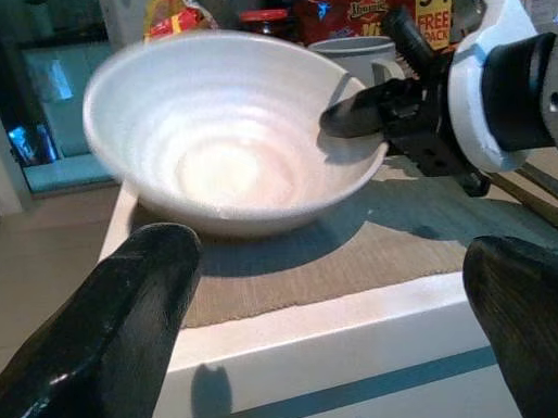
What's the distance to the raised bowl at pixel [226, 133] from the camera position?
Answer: 11.9 inches
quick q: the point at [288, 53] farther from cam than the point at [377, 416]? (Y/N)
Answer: Y
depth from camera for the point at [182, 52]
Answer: 11.2 inches
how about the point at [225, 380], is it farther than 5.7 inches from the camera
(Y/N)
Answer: Y
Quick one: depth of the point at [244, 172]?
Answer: 11.5 inches
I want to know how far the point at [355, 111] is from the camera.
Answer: 9.6 inches
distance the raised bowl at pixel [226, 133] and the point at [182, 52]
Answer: 2.3 inches
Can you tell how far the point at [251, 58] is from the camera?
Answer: 11.9 inches
